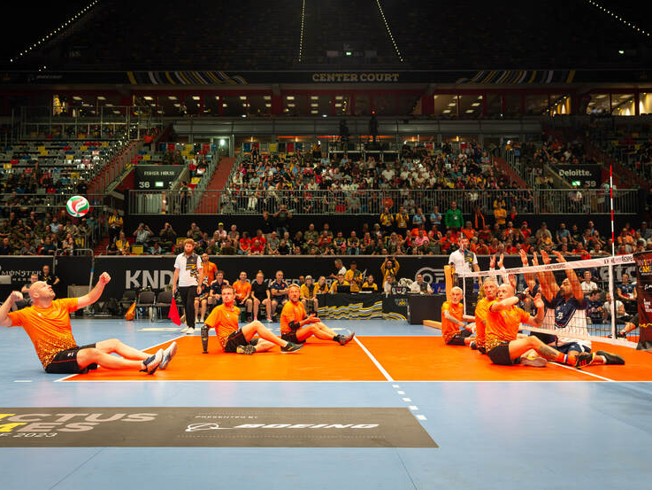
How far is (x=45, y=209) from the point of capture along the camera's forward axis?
925 inches

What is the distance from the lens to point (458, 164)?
28.2m

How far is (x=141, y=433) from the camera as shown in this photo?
459 centimetres

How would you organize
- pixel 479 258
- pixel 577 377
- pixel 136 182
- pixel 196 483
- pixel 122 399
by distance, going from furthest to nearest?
pixel 136 182
pixel 479 258
pixel 577 377
pixel 122 399
pixel 196 483

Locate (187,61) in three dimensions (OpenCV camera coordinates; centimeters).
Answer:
(-932, -1236, 3767)

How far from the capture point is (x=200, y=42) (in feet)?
132

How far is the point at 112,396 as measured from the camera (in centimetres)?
610

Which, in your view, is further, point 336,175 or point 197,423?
point 336,175

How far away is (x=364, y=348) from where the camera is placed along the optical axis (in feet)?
36.3

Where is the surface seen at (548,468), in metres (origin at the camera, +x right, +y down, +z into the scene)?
(1.50, 1.50, 3.82)

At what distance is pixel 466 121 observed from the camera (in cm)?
3641

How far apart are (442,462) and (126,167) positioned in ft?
90.4

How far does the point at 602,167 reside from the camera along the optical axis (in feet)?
96.5

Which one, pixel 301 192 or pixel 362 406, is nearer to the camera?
pixel 362 406

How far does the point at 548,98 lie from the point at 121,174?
95.6ft

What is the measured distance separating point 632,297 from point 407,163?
15249 millimetres

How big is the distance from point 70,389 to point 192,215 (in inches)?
675

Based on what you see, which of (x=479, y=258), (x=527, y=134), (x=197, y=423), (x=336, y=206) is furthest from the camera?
(x=527, y=134)

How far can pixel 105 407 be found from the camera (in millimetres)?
5556

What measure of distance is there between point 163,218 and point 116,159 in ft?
22.6

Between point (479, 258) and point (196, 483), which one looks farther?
point (479, 258)

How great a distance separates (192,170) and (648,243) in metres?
20.7

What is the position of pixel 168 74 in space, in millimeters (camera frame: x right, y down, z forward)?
(-10248, -11051, 36273)
